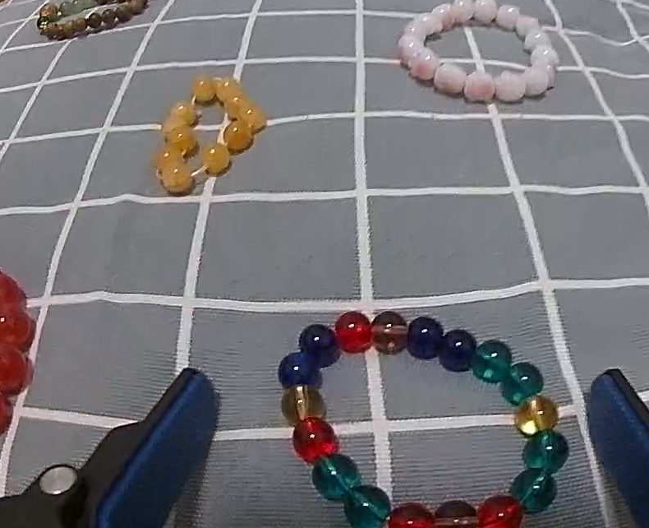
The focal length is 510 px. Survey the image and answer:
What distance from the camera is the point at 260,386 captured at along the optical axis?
122mm

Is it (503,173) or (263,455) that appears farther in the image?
(503,173)

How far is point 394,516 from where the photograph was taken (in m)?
0.095

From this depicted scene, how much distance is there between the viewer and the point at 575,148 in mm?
162

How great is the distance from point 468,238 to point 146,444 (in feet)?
0.341

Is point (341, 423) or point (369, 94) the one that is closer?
point (341, 423)

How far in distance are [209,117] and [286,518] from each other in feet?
0.456

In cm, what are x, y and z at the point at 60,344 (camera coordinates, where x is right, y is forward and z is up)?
(-7.7, 13.1, -2.3)

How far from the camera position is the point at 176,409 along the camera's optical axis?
9.7 centimetres

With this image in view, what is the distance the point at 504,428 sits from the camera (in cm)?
11.0

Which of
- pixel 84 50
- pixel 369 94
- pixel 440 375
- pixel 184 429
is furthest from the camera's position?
pixel 84 50

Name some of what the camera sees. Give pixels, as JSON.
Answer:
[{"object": "glass bead bracelet", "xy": [422, 430]}]

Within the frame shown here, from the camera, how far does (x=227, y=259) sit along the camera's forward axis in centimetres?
14.5

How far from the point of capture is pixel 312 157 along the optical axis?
6.52 inches

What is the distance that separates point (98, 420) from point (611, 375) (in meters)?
0.124

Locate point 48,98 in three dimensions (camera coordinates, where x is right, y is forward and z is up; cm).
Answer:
(-12.7, 19.5, 7.1)

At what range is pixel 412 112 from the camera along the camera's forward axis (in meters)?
0.176

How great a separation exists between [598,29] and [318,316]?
0.206 m
